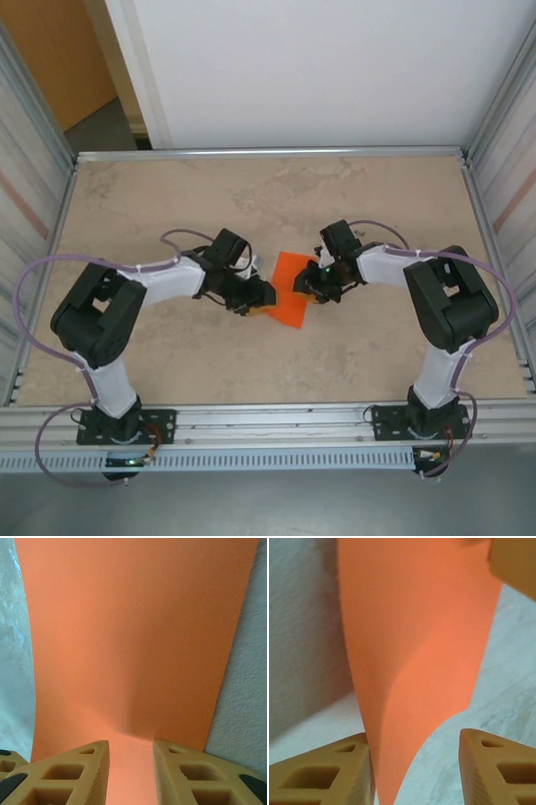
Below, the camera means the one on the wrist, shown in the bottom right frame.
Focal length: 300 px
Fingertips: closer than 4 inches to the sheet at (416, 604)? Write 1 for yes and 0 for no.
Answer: 1
